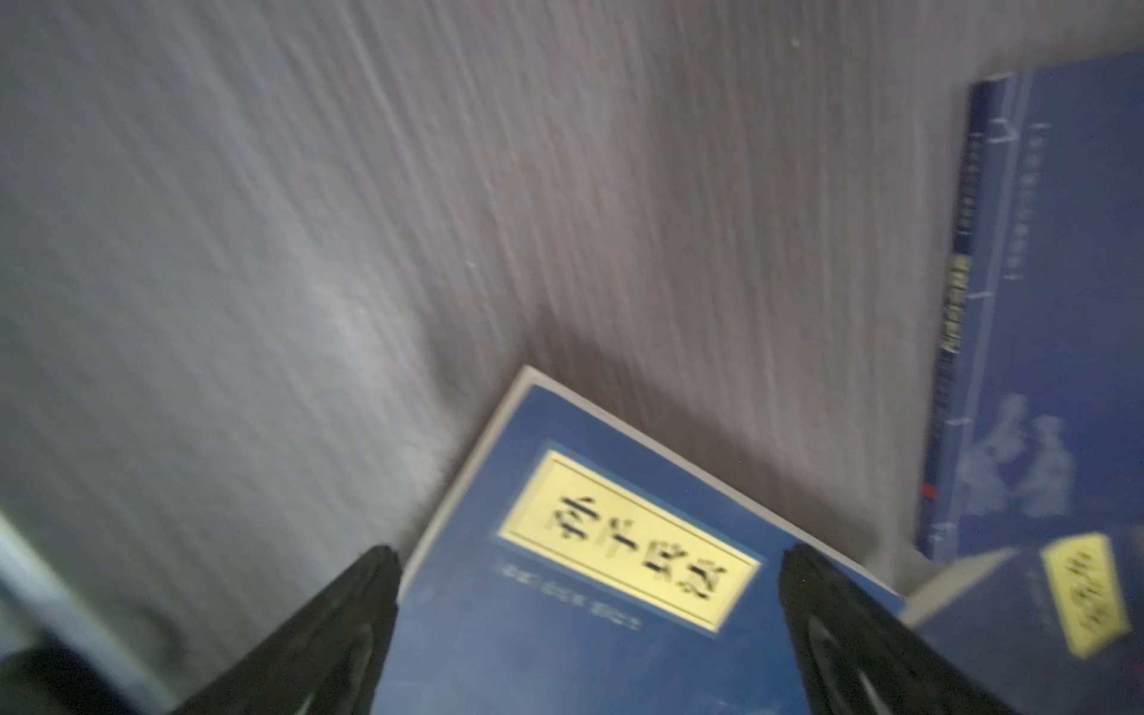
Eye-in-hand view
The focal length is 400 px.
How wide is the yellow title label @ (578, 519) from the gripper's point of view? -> About 3.0 cm.
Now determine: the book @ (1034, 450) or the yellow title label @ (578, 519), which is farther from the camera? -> The book.
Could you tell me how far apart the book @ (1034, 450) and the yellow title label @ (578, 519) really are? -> About 19.6 cm.
